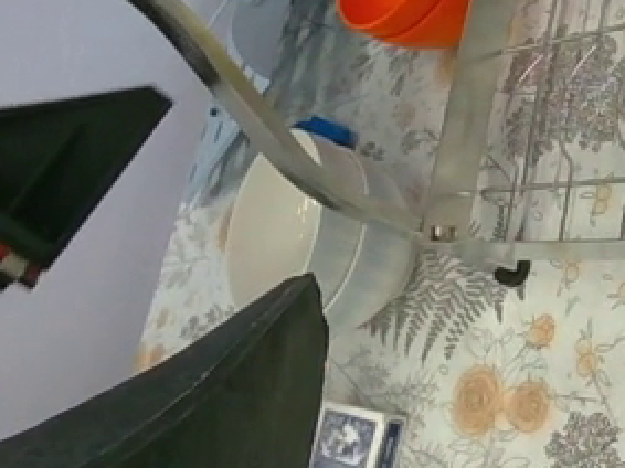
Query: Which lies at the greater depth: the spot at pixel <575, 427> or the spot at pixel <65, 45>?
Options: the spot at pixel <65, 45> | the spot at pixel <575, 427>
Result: the spot at pixel <65, 45>
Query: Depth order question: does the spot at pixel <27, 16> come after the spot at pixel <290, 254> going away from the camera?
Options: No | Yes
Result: Yes
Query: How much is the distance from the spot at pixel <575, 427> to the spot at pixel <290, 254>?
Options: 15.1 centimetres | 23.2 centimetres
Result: 23.2 centimetres
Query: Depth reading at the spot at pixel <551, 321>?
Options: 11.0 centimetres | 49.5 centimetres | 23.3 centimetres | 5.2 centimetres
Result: 49.5 centimetres
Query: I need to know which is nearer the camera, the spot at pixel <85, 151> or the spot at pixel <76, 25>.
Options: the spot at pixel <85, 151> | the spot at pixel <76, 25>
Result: the spot at pixel <85, 151>
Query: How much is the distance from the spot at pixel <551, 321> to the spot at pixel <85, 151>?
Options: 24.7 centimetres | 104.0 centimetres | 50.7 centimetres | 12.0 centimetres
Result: 24.7 centimetres
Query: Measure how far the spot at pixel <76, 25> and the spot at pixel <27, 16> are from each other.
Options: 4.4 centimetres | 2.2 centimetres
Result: 4.4 centimetres
